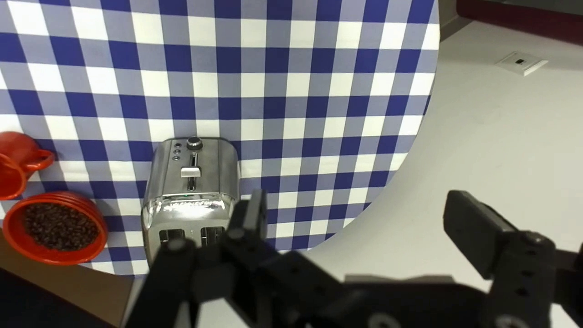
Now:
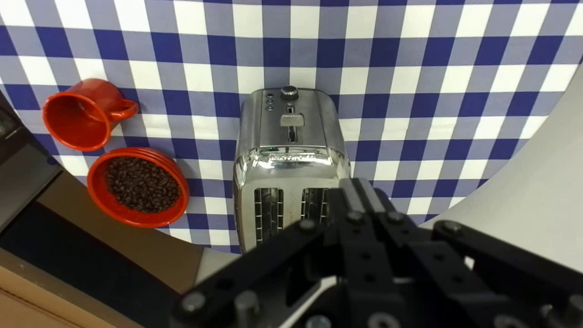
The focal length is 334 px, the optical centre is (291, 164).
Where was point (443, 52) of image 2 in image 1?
[321, 107]
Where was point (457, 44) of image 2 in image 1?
[331, 101]
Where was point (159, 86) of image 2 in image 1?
[75, 137]
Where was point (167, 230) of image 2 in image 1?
[89, 264]
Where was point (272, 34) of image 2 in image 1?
[178, 94]
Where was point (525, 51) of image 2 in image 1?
[383, 106]
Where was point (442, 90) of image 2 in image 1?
[324, 135]
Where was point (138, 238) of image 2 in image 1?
[62, 271]
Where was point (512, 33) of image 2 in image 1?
[371, 93]
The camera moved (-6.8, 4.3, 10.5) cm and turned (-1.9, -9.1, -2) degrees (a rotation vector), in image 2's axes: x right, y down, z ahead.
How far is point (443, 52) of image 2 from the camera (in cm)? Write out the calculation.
Match in image 1: (321, 107)
Lens distortion: small
Corrected for the turn = (321, 107) rotated by (1.9, 9.1, 2) degrees = (378, 96)
Parallax in x = 378 - 443 = -65 px
Pixels from centre = 378 - 291 = 87 px
Depth = (focal length * move right - pixels from centre * move ahead) / parallax = (334 * (-6.8) - 87 * 10.5) / (-65) = (-2271.2 - 913.5) / (-65) = -3184.7 / (-65) = 49.0 cm
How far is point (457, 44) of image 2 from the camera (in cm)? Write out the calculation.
Match in image 1: (331, 101)
Lens distortion: small
Corrected for the turn = (331, 101) rotated by (1.9, 9.1, 2) degrees = (389, 90)
Parallax in x = 389 - 457 = -68 px
Pixels from centre = 389 - 291 = 98 px
Depth = (focal length * move right - pixels from centre * move ahead) / parallax = (334 * (-6.8) - 98 * 10.5) / (-68) = (-2271.2 - 1029) / (-68) = -3300.2 / (-68) = 48.5 cm
